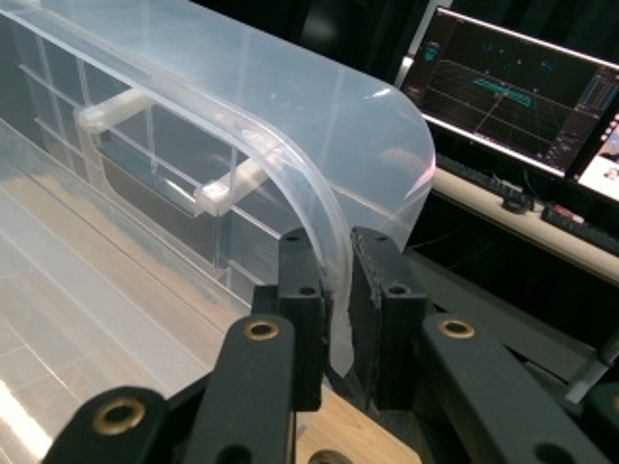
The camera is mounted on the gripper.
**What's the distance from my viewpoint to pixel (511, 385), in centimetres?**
The distance from the camera to pixel (511, 385) is 5.8 centimeters.

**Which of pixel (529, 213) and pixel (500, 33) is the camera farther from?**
From the camera's viewpoint, the farther of pixel (529, 213) and pixel (500, 33) is pixel (500, 33).

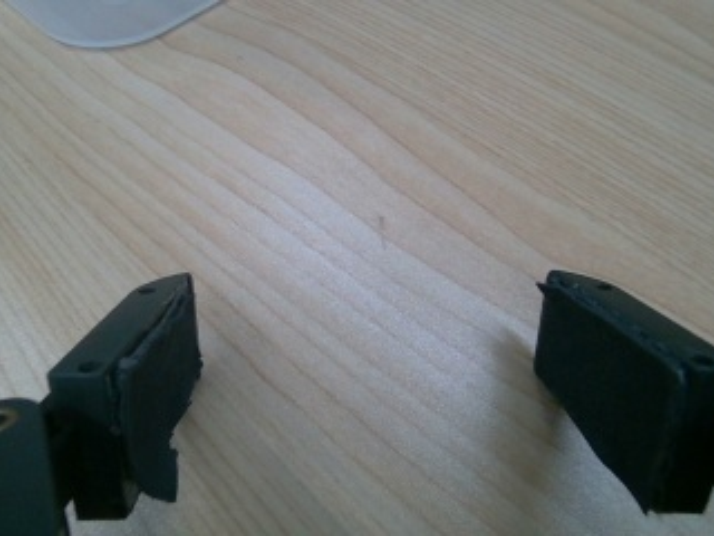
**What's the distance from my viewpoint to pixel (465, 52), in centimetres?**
The distance from the camera to pixel (465, 52) is 15.8 centimeters.

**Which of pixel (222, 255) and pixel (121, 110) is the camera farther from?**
From the camera's viewpoint, the farther of pixel (222, 255) and pixel (121, 110) is pixel (121, 110).

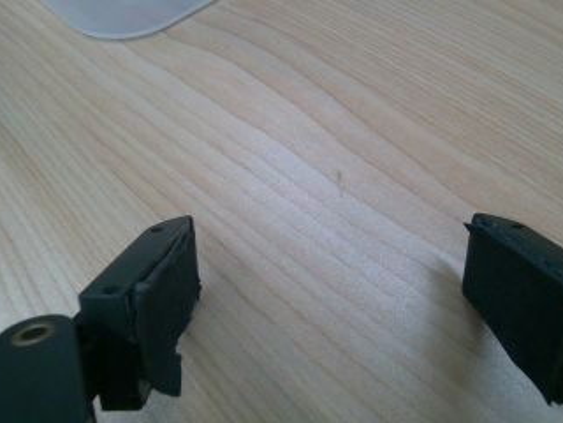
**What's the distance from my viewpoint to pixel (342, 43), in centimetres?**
The distance from the camera to pixel (342, 43) is 15.4 centimeters.

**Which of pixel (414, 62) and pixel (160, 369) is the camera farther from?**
From the camera's viewpoint, the farther of pixel (414, 62) and pixel (160, 369) is pixel (414, 62).

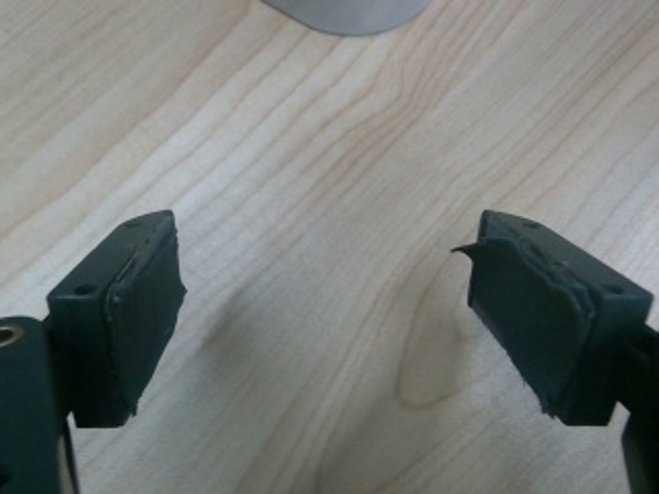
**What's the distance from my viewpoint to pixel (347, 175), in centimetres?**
The distance from the camera to pixel (347, 175) is 12.8 centimeters.

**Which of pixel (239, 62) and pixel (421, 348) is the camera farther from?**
From the camera's viewpoint, the farther of pixel (239, 62) and pixel (421, 348) is pixel (239, 62).

